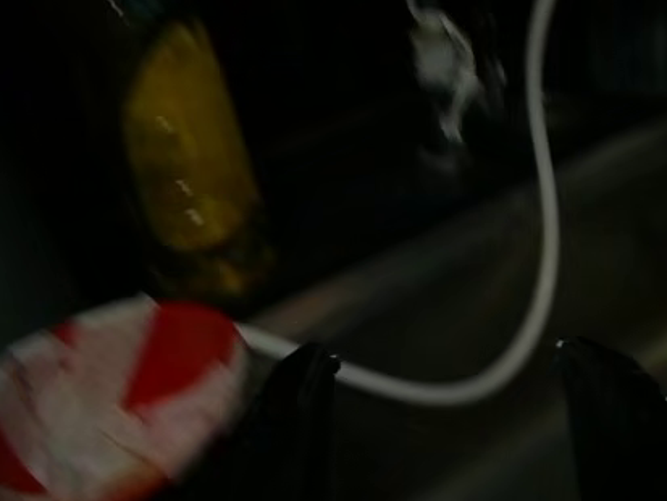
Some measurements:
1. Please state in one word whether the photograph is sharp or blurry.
Blurry
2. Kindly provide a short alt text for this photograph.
A dim view from a gripper shows a red-and-white object, a curved white cord and a yellow object in the background.
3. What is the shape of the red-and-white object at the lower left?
The red-and-white object has a rounded outline.
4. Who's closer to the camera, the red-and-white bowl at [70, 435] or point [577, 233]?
The red-and-white bowl at [70, 435].
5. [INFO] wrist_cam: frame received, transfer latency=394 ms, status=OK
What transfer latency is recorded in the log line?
394 ms
